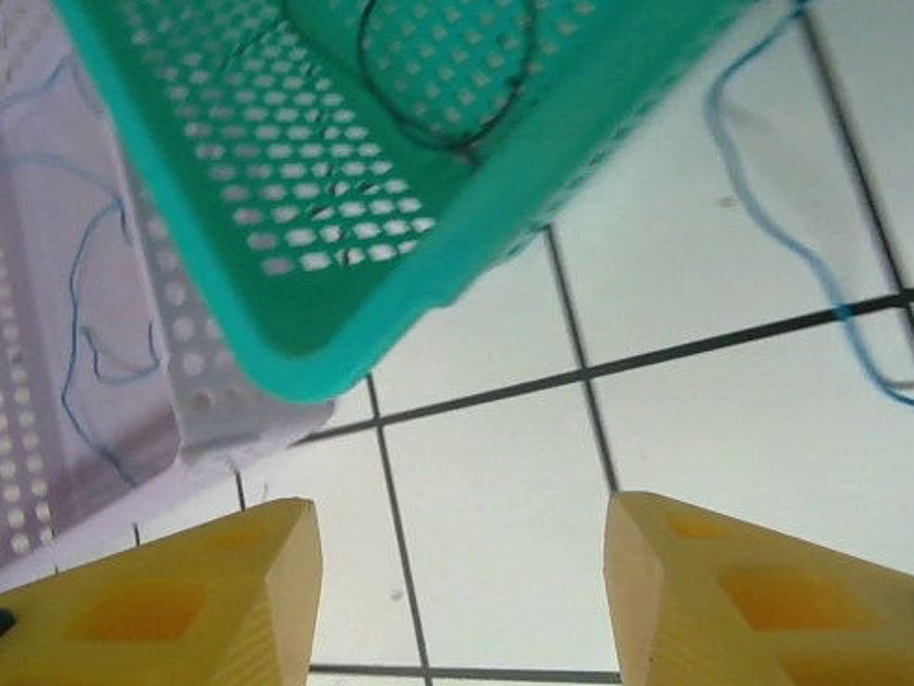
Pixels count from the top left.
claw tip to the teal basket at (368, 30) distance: 26.6 cm
